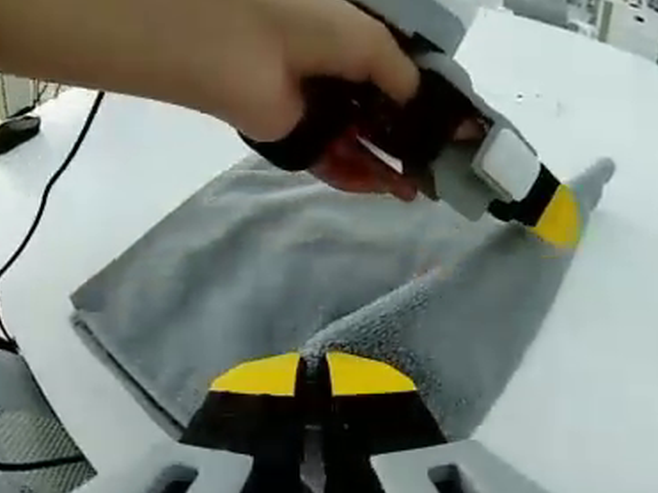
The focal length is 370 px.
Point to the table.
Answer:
[642, 305]

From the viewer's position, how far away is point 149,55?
9.5 centimetres

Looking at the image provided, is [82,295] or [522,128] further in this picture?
[522,128]

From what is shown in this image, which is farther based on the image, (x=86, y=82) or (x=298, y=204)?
(x=298, y=204)

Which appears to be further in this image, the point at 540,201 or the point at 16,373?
the point at 16,373

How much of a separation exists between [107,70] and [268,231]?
7.72 inches

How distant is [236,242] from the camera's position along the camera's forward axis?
27.7cm

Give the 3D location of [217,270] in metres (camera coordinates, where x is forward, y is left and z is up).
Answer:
(0.259, 0.079, -0.018)

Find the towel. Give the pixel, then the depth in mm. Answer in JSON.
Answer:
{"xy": [250, 270], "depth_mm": 258}

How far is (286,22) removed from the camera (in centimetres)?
10.7

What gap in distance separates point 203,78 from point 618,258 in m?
0.33

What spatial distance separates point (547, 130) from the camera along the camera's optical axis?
1.255ft

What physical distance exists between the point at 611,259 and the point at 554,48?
603mm

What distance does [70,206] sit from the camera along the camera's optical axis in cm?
31.1

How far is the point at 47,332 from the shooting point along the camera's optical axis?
219 millimetres

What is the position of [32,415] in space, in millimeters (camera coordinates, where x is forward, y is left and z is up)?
(174, 192, -126)

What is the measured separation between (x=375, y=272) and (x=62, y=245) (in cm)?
27.1

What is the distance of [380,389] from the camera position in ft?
0.30

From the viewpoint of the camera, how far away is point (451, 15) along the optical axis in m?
0.12
